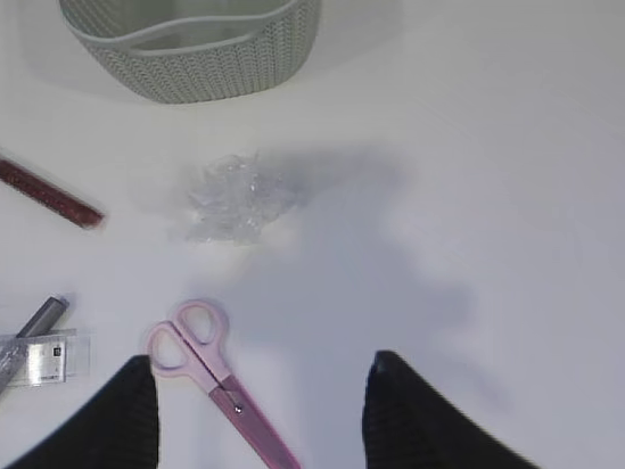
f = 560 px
fingertips to the left of the pink scissors at pixel (x=224, y=391)? Answer yes or no.
no

Does the basket at pixel (x=194, y=51) lie within 100 millimetres of the gripper's fingertips in a direct line? Answer yes or no.
no

To get to the basket at pixel (x=194, y=51), what vertical direction in the photo does the pink scissors at pixel (x=224, y=391) need to move in?
up

Would a 330 millimetres forward shift leave the gripper's fingertips beyond the pink scissors at pixel (x=224, y=391)? Answer yes or no.
yes

